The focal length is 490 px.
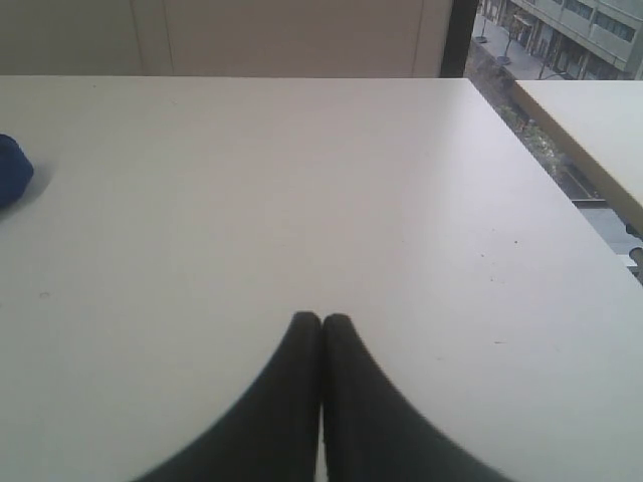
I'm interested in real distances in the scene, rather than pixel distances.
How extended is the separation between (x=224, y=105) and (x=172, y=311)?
1.158 ft

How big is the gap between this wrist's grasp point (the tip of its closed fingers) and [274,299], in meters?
0.227

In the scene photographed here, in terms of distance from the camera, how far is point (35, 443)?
10.08 inches

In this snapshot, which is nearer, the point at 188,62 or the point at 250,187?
the point at 250,187

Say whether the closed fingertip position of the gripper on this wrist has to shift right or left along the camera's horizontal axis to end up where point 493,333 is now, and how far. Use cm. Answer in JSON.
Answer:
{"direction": "right", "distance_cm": 11.3}

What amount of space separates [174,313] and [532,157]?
398 mm

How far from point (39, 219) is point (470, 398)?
1.180 feet

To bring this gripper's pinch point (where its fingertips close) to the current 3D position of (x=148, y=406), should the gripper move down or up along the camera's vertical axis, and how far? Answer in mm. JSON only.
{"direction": "down", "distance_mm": 70}

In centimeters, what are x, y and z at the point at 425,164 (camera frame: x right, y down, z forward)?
(10.9, -5.9, 51.1)

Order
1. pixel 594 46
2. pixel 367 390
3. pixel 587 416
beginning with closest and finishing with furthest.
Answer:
pixel 367 390 → pixel 587 416 → pixel 594 46

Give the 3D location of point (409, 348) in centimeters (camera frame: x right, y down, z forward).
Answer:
(5.6, 8.0, 31.1)

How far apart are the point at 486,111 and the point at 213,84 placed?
362mm

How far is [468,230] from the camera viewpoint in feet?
1.365

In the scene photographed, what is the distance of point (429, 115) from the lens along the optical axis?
61.2cm

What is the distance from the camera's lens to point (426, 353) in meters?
0.308

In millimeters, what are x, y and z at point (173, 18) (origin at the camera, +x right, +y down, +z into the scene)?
(-228, -316, 777)

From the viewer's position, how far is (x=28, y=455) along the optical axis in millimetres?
251

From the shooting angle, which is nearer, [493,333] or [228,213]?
[493,333]

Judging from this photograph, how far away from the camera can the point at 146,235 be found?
40.1 centimetres

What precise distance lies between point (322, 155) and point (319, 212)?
0.108 meters

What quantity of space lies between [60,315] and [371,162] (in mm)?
313

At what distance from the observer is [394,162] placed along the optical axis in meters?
0.511

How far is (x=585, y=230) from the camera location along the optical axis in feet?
1.377

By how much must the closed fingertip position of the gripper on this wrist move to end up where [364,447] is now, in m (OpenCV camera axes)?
(0.006, -0.002, -0.054)

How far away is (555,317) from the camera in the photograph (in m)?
0.336

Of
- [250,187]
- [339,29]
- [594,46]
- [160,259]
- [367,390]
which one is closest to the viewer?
[367,390]

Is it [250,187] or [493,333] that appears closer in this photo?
[493,333]
